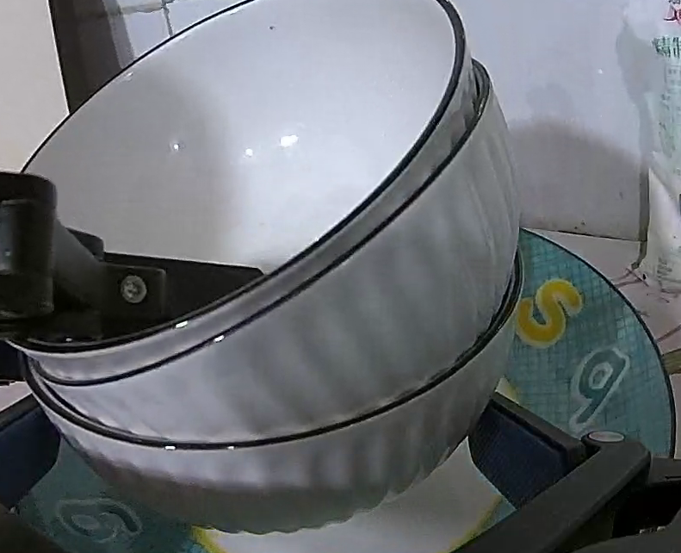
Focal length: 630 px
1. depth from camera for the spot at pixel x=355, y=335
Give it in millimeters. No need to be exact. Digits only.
81
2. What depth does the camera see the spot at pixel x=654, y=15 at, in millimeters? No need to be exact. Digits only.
224
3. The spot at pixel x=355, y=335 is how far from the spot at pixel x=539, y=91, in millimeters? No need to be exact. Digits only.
257
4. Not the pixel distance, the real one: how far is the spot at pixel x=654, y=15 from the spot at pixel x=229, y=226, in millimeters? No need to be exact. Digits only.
193
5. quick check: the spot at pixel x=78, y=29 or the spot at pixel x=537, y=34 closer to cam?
spot at pixel x=537, y=34
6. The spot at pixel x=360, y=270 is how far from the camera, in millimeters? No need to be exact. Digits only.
77
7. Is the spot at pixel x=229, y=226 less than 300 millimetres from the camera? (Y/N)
Y
